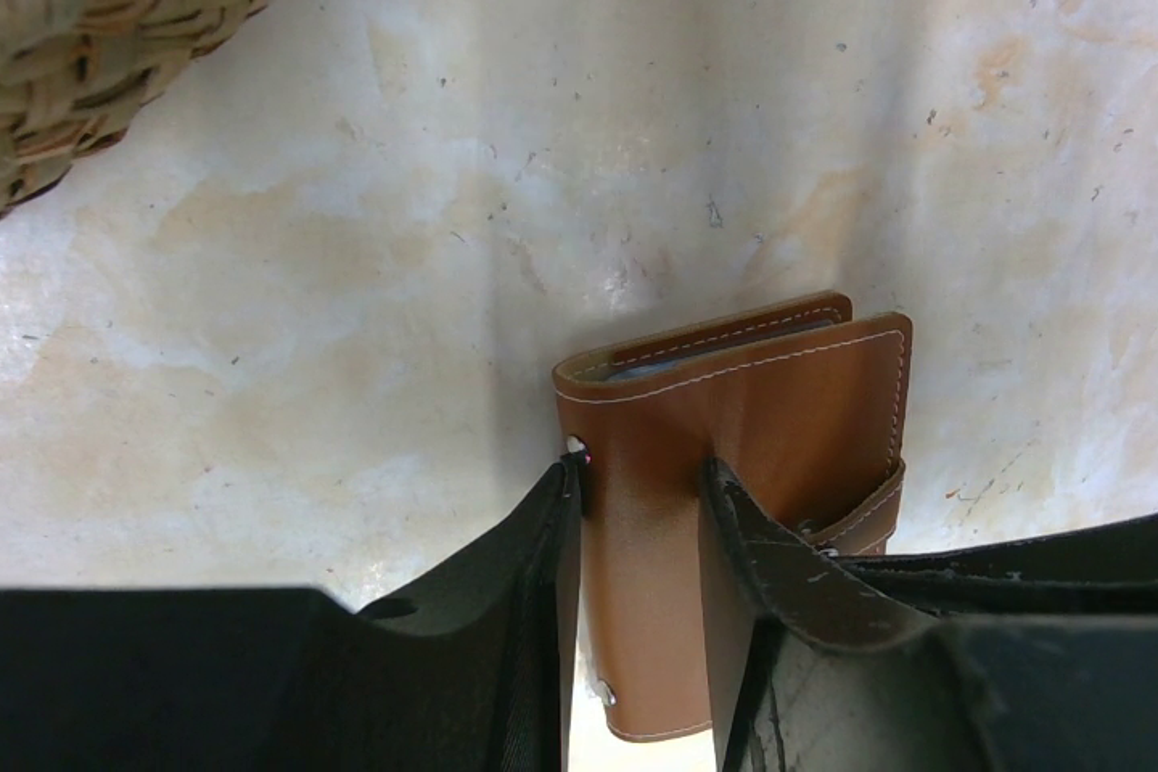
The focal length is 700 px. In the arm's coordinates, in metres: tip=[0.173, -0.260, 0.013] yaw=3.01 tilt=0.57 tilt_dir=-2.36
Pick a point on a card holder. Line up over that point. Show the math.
Card holder: at (766, 390)
Going straight down, the gripper lands at: (638, 476)
Error right in the image ≈ 0.026 m
Error up in the image ≈ 0.019 m
Image right, in the arm's axes = (cos(yaw), sin(yaw)) = (cos(3.01), sin(3.01)) = (-0.991, 0.131)
Image up, in the arm's axes = (-sin(yaw), cos(yaw)) = (-0.131, -0.991)
Move = error right * image right + error up * image up = 0.026 * (-0.991, 0.131) + 0.019 * (-0.131, -0.991) = (-0.028, -0.015) m
Target = tip + move = (0.173, -0.260) + (-0.028, -0.015) = (0.145, -0.275) m
Length of the move = sqrt((-0.028)^2 + (-0.015)^2) = 0.032 m
Lined up already (within 0.02 m)? 0.032 >= 0.02, so no
